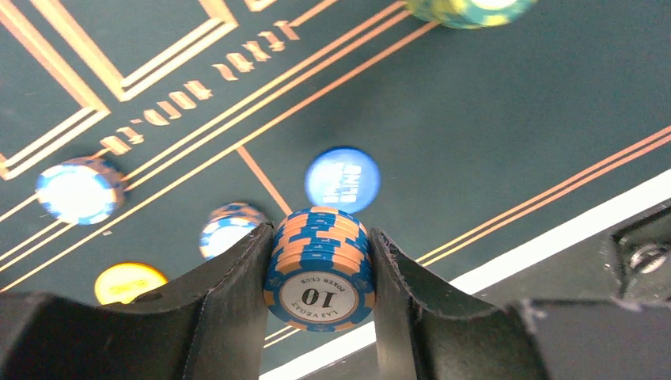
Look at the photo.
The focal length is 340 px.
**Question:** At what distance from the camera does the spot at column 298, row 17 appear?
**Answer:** Approximately 18.8 cm.

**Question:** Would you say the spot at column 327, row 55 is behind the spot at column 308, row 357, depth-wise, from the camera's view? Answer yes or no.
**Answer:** No.

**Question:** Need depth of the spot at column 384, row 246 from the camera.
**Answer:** Approximately 11.6 cm.

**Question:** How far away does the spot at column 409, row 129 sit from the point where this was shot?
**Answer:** Approximately 22.4 cm.

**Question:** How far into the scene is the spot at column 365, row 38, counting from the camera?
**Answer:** Approximately 19.6 cm.

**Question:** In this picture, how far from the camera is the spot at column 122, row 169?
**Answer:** Approximately 21.6 cm.

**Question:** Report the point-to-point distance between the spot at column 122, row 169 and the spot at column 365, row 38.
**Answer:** Approximately 17.1 cm.

